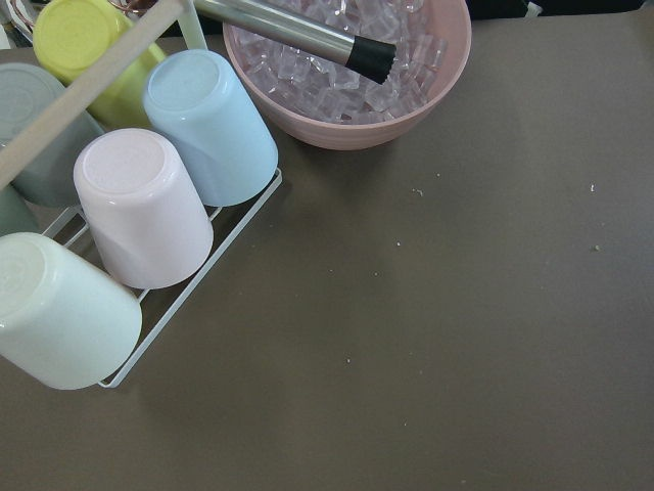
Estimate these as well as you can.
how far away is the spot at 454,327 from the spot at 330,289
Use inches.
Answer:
4 in
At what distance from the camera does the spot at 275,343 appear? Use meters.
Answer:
0.40 m
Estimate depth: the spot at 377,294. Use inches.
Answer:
16 in
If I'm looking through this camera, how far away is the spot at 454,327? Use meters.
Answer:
0.41 m
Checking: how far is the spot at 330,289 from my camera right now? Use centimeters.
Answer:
41 cm
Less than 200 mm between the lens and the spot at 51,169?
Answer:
Nope
